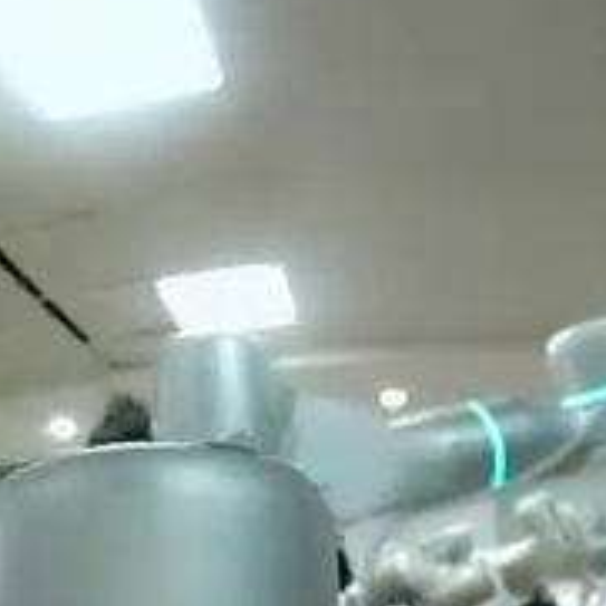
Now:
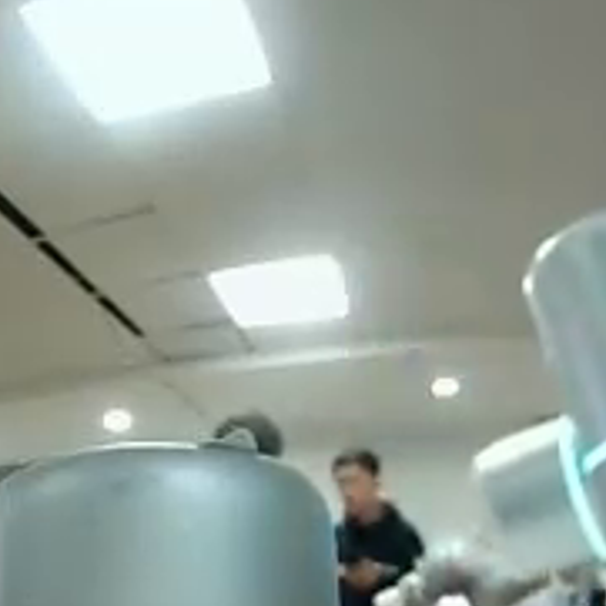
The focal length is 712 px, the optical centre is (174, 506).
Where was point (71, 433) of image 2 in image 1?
[17, 440]
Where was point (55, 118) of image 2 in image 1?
[3, 118]
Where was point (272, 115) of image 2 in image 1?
[221, 118]
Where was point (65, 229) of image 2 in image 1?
[11, 231]
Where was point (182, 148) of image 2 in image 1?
[131, 151]
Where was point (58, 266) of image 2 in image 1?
[4, 269]
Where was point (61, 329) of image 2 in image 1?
[7, 333]
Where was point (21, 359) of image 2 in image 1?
out of view
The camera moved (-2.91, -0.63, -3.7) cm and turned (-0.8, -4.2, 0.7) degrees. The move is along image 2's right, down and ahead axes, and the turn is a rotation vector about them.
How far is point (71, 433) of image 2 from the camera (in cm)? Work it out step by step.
In image 1: (17, 440)
Lens distortion: small
With the camera's turn undone = (17, 440) rotated by (0.8, 4.2, -0.7) degrees = (70, 432)
Shift in x = 70 - 71 = -1 px, too small to triangulate
Depth by eye: about 531.4 cm
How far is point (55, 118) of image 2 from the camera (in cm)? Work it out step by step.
In image 1: (3, 118)
Lens distortion: too large to triangulate
Depth by eye: about 215.1 cm
